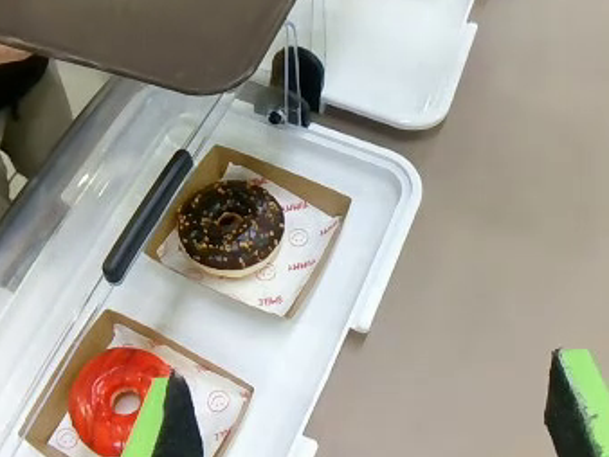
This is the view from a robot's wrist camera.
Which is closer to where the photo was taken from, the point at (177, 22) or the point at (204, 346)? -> The point at (177, 22).
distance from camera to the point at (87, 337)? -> Around 50.9 cm.
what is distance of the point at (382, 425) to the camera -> Around 51.6 cm.
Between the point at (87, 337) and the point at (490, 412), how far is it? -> Around 34.0 cm.
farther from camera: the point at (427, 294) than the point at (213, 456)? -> Yes.
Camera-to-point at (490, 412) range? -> Around 52.2 cm.
